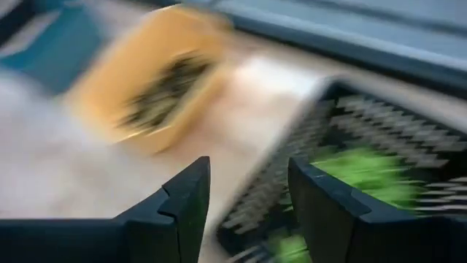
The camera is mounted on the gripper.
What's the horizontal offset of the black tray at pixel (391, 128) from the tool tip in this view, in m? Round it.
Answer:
right by 0.11
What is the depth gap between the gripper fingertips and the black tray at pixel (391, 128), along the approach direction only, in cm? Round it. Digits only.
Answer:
7
